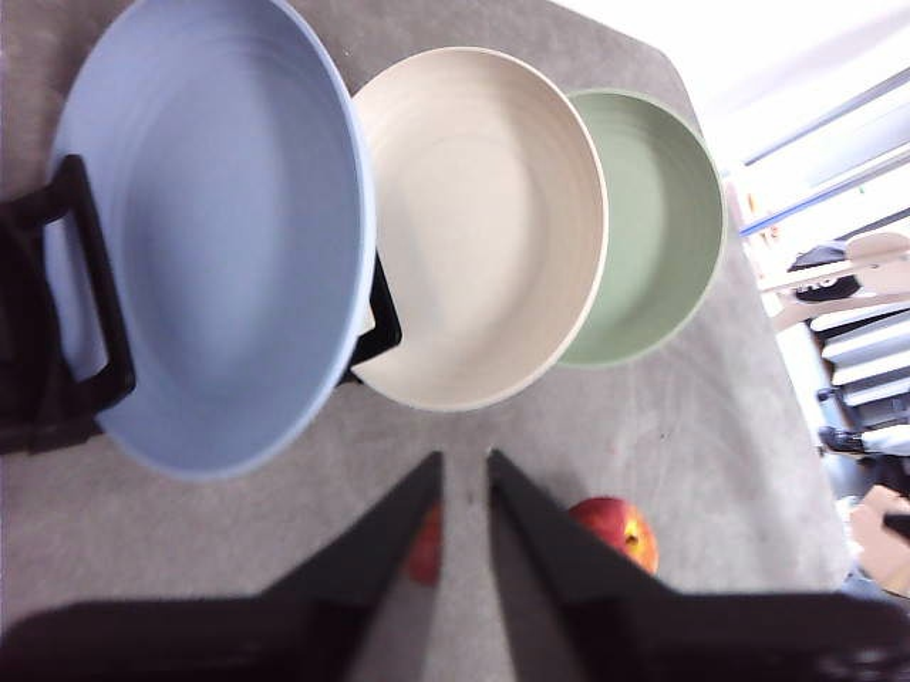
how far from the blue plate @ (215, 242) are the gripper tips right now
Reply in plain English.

8.1 inches away.

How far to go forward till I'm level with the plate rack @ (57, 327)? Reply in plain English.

7.1 inches forward.

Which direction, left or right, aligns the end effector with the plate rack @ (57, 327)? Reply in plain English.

My answer: left.

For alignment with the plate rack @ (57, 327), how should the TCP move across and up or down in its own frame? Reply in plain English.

It's 7.5 inches left and 1.1 inches down in the gripper's frame.

